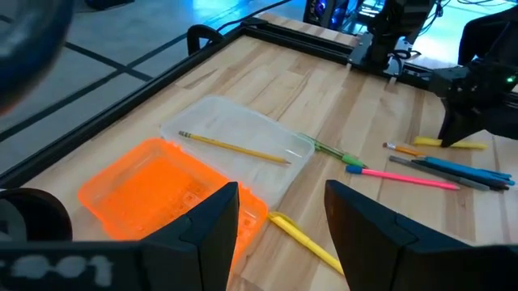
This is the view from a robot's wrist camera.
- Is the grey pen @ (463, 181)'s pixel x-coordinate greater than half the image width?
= yes
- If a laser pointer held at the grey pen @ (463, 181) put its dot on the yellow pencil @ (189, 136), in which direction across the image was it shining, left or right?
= left
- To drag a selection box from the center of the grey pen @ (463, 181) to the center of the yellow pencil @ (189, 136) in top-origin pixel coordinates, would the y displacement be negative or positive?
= negative
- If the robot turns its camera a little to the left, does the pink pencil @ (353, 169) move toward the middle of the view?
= no
